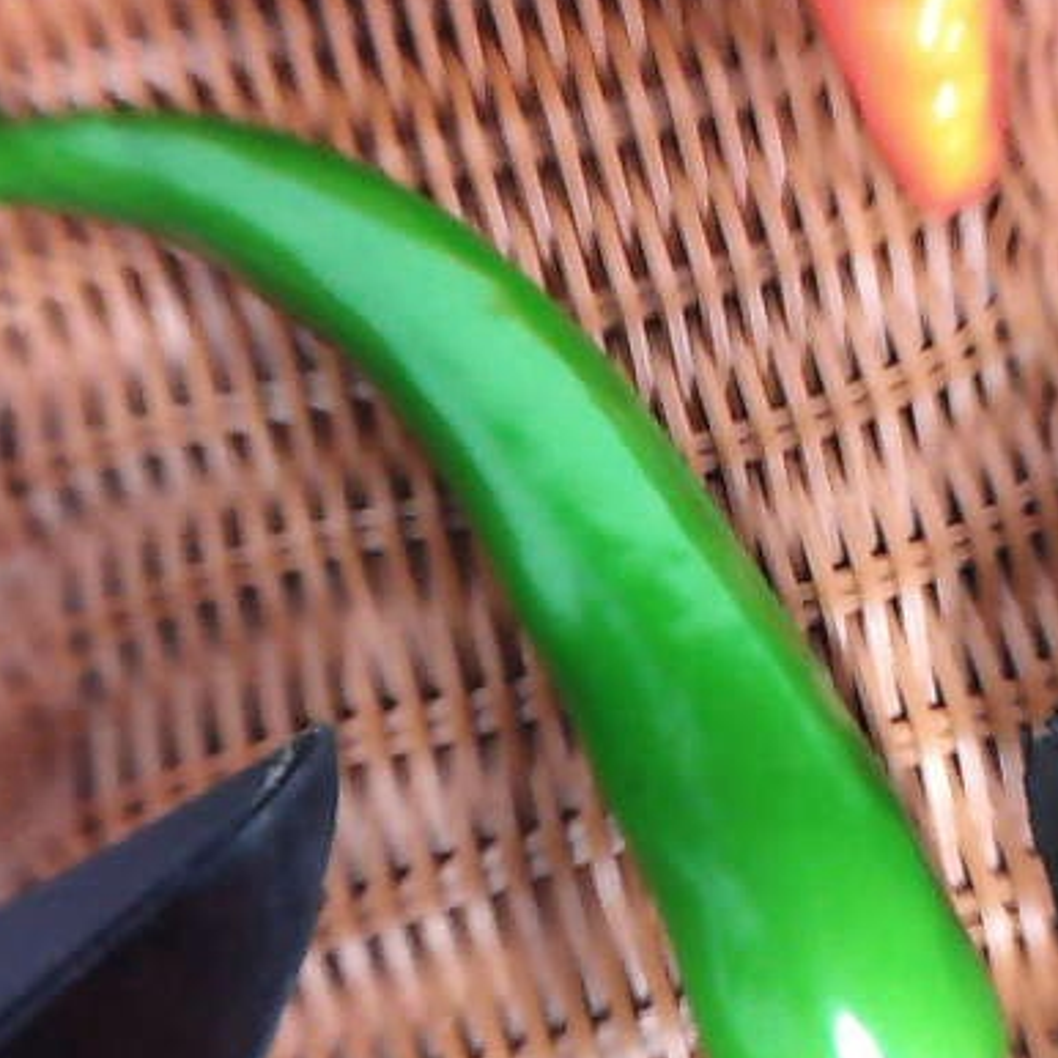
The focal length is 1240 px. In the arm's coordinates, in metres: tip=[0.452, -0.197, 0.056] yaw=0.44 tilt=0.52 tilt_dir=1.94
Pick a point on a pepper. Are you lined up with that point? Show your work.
Pepper: at (585, 555)
Going straight down, the gripper lands at: (688, 765)
Offset right in the image ≈ -0.011 m
Offset up in the image ≈ 0.022 m
Image right, in the arm's axes = (cos(yaw), sin(yaw)) = (cos(0.44), sin(0.44)) = (0.905, 0.426)
Image up, in the arm's axes = (-sin(yaw), cos(yaw)) = (-0.426, 0.905)
Move = offset right × image right + offset up × image up = -0.011 × (0.905, 0.426) + 0.022 × (-0.426, 0.905) = (-0.019, 0.015) m
New position = tip + move = (0.452, -0.197) + (-0.019, 0.015) = (0.433, -0.182) m
Distance to move = √((-0.019)² + 0.015²) = 0.024 m
Lined up (within 0.02 m)? 0.024 ≥ 0.02, so no
